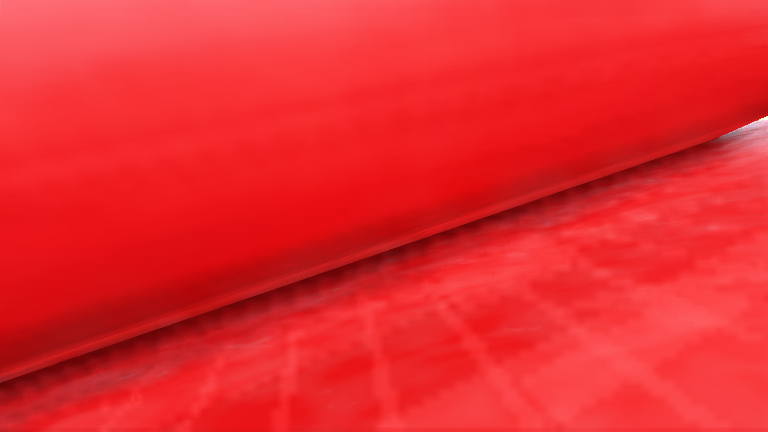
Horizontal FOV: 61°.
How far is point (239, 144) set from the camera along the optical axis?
0.31 meters

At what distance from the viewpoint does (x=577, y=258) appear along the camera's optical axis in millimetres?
382

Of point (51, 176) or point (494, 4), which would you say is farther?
point (494, 4)

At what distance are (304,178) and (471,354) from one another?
142mm

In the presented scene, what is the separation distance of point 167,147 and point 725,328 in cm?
23.3

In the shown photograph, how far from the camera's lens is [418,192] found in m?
0.43

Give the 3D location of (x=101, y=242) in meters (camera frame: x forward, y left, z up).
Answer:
(0.305, 0.131, -0.012)

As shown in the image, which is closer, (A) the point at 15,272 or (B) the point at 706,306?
(B) the point at 706,306

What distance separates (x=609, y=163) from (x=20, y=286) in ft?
1.50

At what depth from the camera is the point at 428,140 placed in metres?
0.40

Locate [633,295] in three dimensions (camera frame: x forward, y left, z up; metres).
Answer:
(0.289, -0.110, -0.035)

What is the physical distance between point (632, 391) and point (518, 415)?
1.38 inches

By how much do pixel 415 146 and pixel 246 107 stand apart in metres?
0.12

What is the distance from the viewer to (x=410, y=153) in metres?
0.40

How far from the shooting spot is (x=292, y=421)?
0.781ft

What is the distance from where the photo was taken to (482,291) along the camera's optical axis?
358mm

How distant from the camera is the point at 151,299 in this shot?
353 mm

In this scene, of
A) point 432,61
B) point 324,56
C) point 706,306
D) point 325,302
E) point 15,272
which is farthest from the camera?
point 325,302

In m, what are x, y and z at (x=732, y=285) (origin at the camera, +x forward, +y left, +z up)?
(0.272, -0.144, -0.029)

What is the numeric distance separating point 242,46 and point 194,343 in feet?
0.62

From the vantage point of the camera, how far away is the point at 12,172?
0.26 m

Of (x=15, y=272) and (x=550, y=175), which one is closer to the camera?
(x=15, y=272)

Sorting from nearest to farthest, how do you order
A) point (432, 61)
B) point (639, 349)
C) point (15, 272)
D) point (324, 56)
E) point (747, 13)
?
point (639, 349) → point (15, 272) → point (324, 56) → point (432, 61) → point (747, 13)
